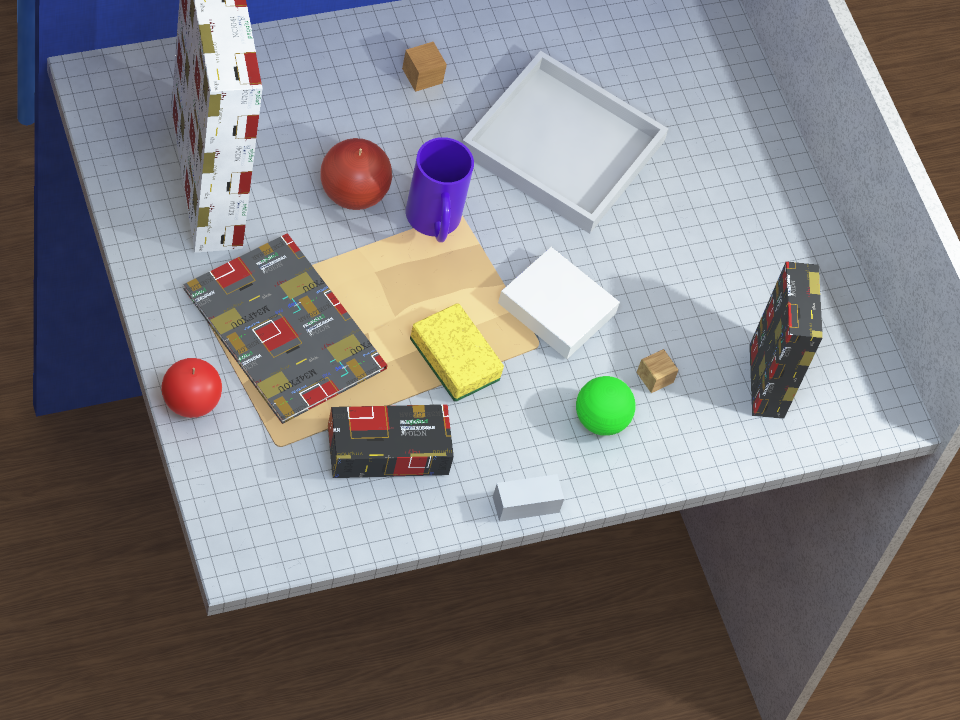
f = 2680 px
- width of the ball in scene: 0.06 m
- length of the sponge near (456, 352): 0.10 m
